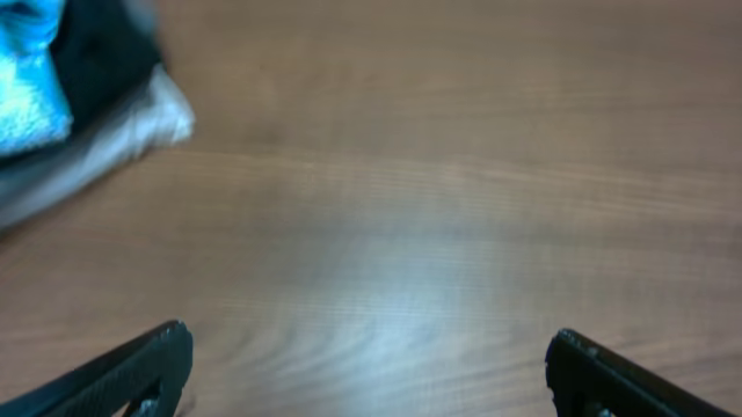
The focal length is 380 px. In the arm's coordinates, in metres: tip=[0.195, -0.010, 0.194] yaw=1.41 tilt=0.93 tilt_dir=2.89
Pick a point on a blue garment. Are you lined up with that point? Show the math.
Blue garment: pixel (35, 111)
Going straight down, the gripper lands at: (337, 380)
Offset right in the image ≈ -0.201 m
Offset up in the image ≈ 0.148 m
Image right, in the arm's axes = (cos(yaw), sin(yaw)) = (cos(1.41), sin(1.41)) = (0.160, 0.987)
Image up, in the arm's axes = (-sin(yaw), cos(yaw)) = (-0.987, 0.160)
Move = offset right × image right + offset up × image up = -0.201 × (0.160, 0.987) + 0.148 × (-0.987, 0.160) = (-0.178, -0.175) m
Target = tip + move = (0.195, -0.010) + (-0.178, -0.175) = (0.017, -0.185) m
Distance to move = √((-0.178)² + (-0.175)²) = 0.250 m
Lined up (within 0.02 m)? 0.250 ≥ 0.02, so no
